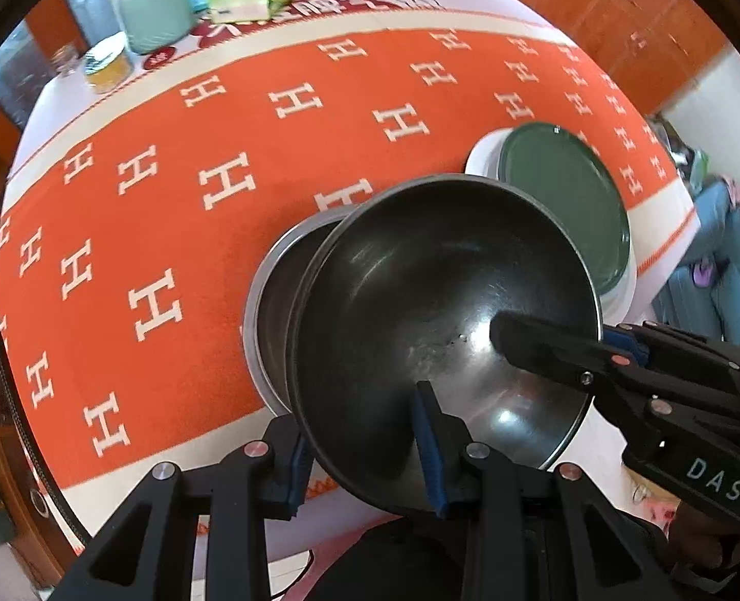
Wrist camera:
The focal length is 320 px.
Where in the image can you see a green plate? [564, 205]
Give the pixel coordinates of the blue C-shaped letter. I can't answer that: there isn't a blue C-shaped letter in the photo.
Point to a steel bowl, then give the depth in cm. [436, 317], 12.6 centimeters
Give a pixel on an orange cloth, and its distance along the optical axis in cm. [211, 169], 20.8 centimeters
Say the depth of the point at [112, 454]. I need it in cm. 13.9 centimeters
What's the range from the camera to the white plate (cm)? 22.3 centimeters
